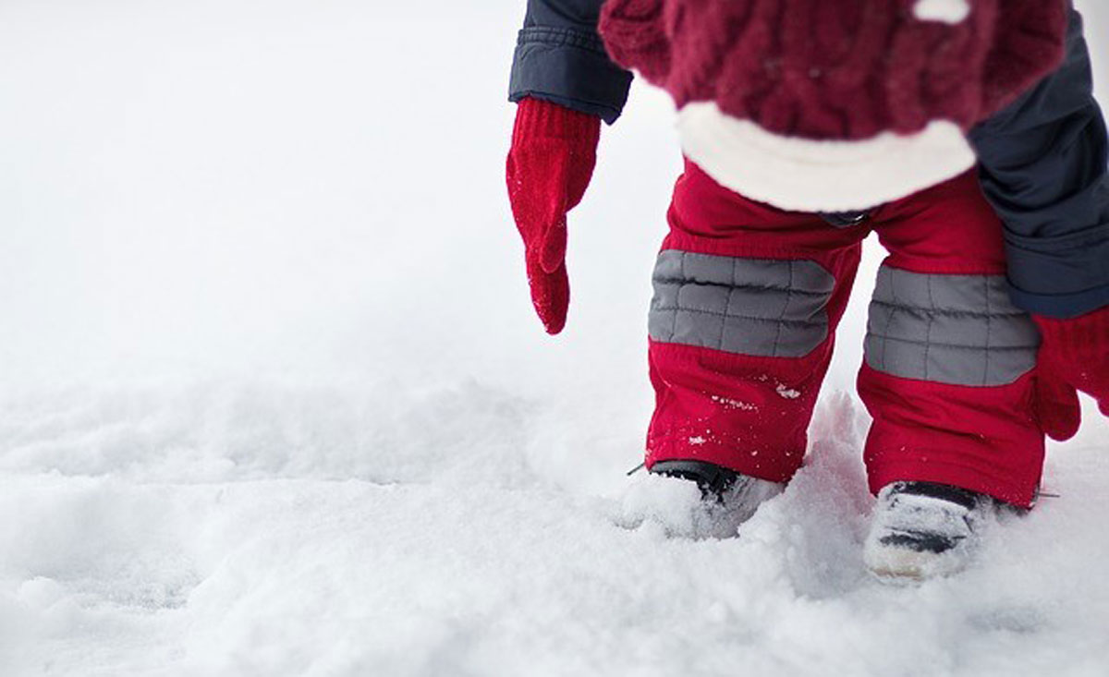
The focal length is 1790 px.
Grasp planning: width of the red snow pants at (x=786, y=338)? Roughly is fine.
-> 1 foot.
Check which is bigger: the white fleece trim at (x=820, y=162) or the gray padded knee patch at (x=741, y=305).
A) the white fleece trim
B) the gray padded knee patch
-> A
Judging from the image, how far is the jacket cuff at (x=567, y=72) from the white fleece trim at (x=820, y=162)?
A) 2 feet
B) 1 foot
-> B
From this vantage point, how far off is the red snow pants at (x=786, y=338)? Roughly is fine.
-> 5 feet.
